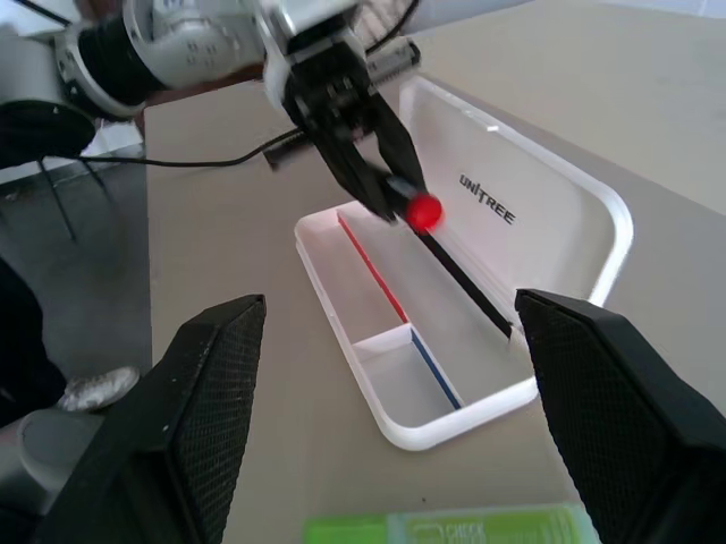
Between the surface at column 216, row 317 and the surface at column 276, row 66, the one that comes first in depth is the surface at column 216, row 317.
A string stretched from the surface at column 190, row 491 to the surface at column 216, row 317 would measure 0.030 metres.
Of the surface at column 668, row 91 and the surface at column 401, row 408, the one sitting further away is the surface at column 668, row 91.
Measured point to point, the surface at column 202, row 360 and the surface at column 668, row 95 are 0.543 metres apart.
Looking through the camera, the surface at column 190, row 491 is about 0.060 metres away.
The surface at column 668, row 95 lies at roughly 0.447 metres from the camera.
